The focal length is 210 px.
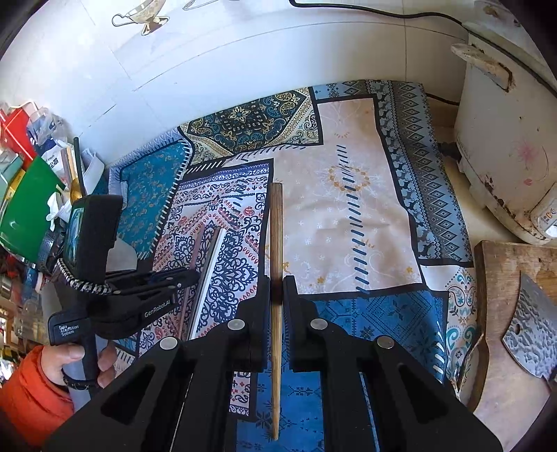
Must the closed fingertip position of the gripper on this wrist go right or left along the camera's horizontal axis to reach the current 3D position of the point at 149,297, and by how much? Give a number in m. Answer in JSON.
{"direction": "left", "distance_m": 0.100}

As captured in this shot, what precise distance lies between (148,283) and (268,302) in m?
0.167

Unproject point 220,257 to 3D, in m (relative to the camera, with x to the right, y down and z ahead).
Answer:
(-0.062, 0.033, 0.251)

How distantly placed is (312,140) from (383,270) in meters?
0.217

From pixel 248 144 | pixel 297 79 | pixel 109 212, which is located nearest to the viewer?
pixel 109 212

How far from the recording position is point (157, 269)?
27.1 cm

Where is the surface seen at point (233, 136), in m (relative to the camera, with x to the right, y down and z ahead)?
(-0.069, -0.167, 0.354)

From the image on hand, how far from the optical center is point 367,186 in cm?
23.9

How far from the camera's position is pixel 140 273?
0.665ft

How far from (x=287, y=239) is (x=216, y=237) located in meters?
0.092

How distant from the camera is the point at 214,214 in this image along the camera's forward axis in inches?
11.22

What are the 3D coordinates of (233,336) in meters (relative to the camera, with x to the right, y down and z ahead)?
(-0.014, 0.039, 0.070)

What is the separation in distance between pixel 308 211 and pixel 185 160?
0.276 metres

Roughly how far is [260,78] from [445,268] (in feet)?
1.137

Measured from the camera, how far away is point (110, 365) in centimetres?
12.3

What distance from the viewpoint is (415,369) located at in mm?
47

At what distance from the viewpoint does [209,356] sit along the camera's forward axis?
0.060 meters

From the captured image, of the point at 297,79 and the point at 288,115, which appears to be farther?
the point at 288,115

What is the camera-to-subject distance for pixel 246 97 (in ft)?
0.980

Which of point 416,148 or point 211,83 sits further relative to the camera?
point 211,83

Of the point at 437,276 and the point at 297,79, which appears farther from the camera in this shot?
the point at 297,79

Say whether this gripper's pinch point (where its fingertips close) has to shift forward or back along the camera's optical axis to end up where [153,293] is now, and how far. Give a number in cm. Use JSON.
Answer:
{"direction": "forward", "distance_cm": 2.3}

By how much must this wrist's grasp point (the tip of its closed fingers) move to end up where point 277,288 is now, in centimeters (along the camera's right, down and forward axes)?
(0.2, -0.3, -1.1)

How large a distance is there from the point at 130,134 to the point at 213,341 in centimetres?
48.5

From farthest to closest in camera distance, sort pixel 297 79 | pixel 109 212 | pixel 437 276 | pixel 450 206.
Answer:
pixel 297 79
pixel 450 206
pixel 437 276
pixel 109 212

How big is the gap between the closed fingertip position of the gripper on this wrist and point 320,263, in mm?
97

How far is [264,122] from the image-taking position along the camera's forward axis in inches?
12.78
